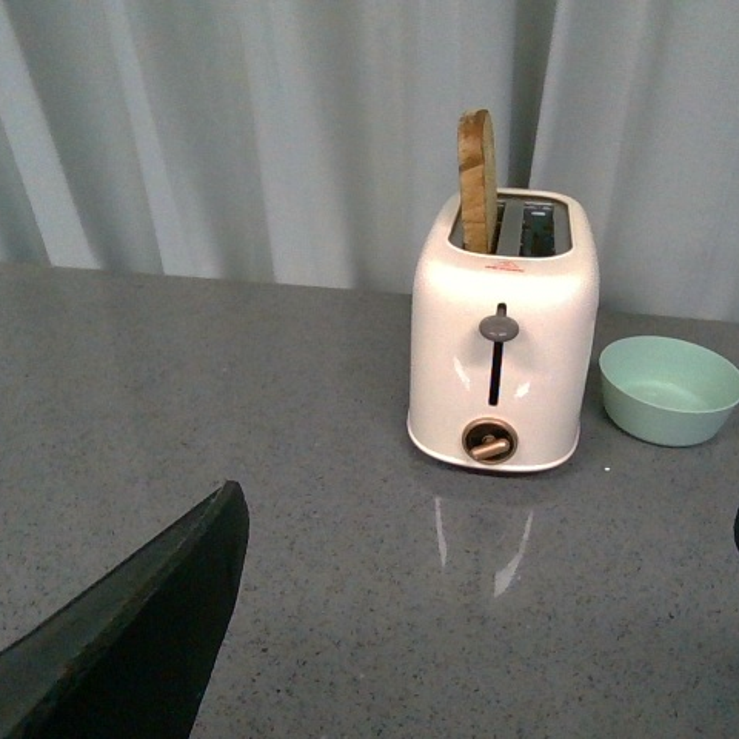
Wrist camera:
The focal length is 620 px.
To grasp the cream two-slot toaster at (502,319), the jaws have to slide right.
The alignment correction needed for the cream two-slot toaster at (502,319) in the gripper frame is 34 mm to the right and 85 mm down.
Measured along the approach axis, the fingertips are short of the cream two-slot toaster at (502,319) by 260 mm.
